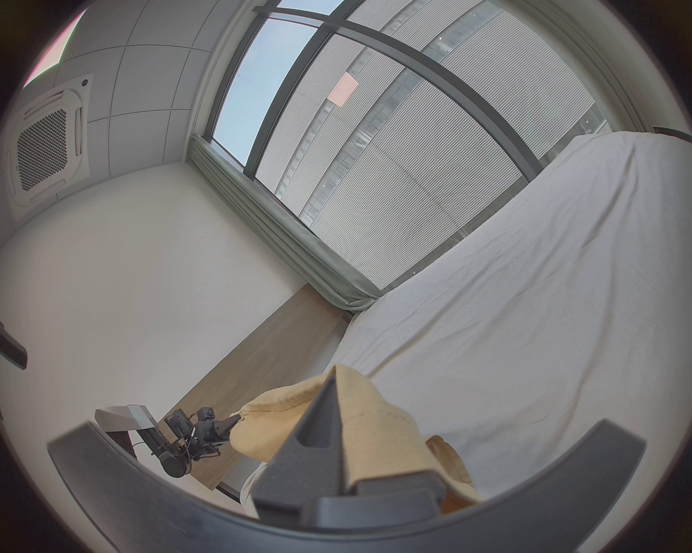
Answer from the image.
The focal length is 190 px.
Point x=460, y=187 further away than point x=381, y=174? Return a boolean. Answer: False
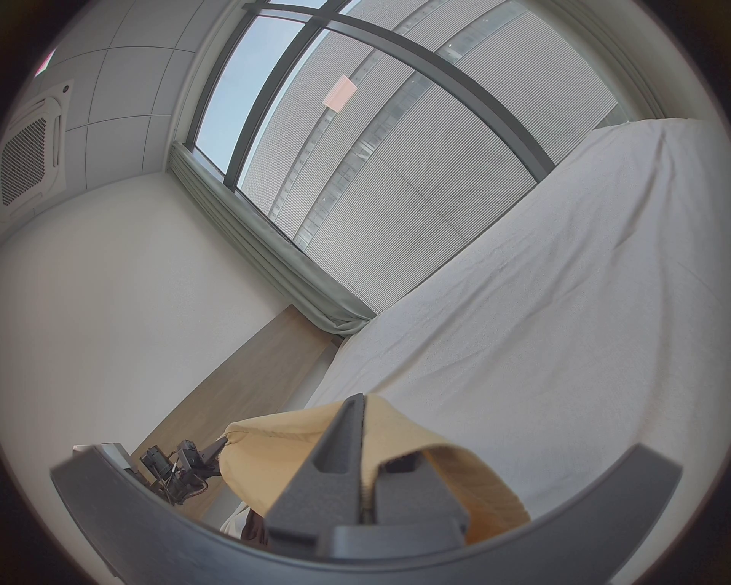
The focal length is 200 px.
Point x=517, y=297 further away than point x=449, y=202? Return a boolean. Answer: False
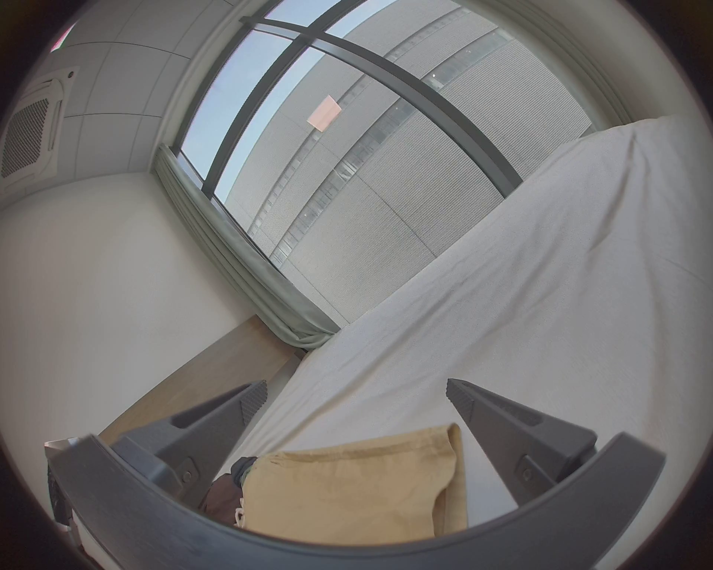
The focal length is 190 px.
Point x=216, y=206 further away than point x=485, y=300? Return a boolean. Answer: True
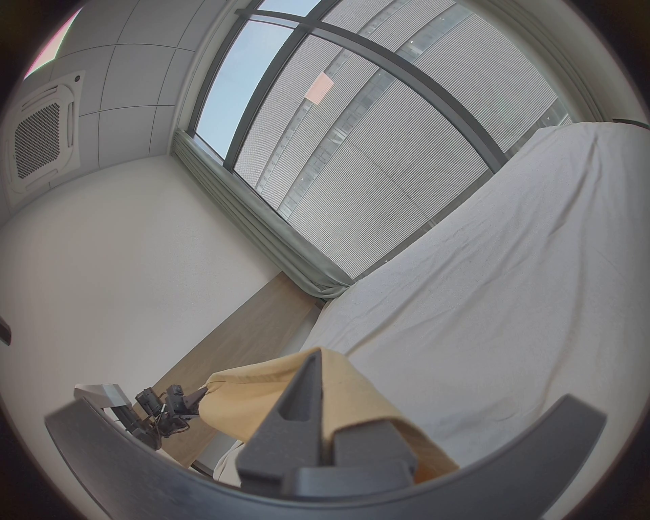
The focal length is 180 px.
Point x=467, y=304 further away than point x=274, y=218? Return a boolean. Answer: False
